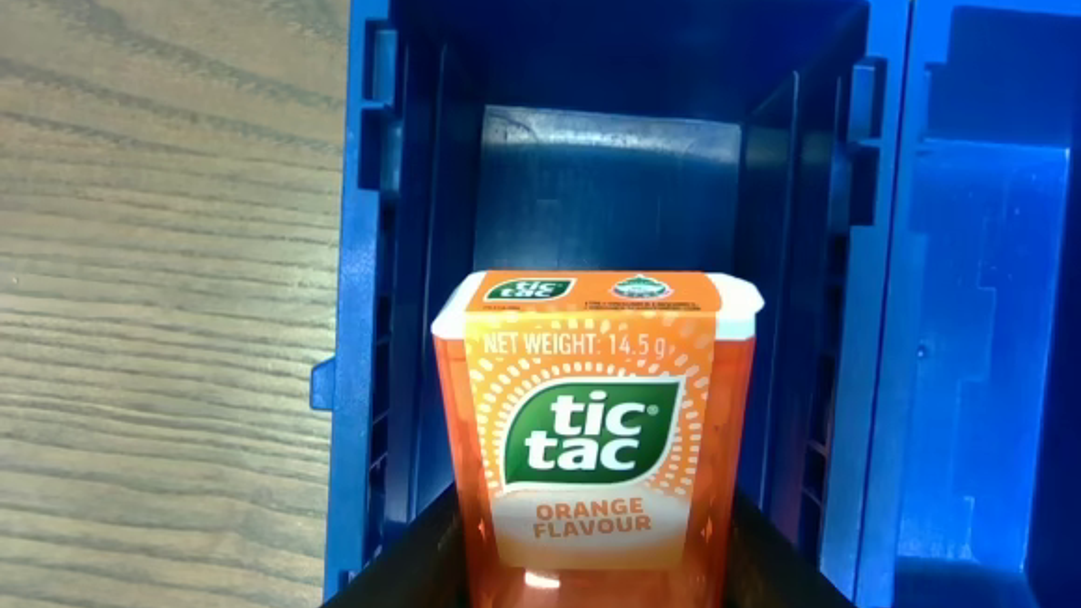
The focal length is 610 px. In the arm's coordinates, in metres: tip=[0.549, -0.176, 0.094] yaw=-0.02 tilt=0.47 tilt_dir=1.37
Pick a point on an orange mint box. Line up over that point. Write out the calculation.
Orange mint box: pixel (597, 437)
Going straight down, the gripper lands at: (584, 521)
Gap right in the image ≈ 0.001 m
Gap up in the image ≈ 0.019 m
Image right, in the arm's axes = (cos(yaw), sin(yaw)) = (cos(-0.02), sin(-0.02)) = (1.000, -0.020)
Image up, in the arm's axes = (-sin(yaw), cos(yaw)) = (0.020, 1.000)
Move = gap right × image right + gap up × image up = 0.001 × (1.000, -0.020) + 0.019 × (0.020, 1.000) = (0.001, 0.019) m
Target = tip + move = (0.549, -0.176) + (0.001, 0.019) = (0.550, -0.157) m
Distance to move = √(0.001² + 0.019²) = 0.019 m
Lined up before moving (within 0.02 m)? 0.019 < 0.02, so yes
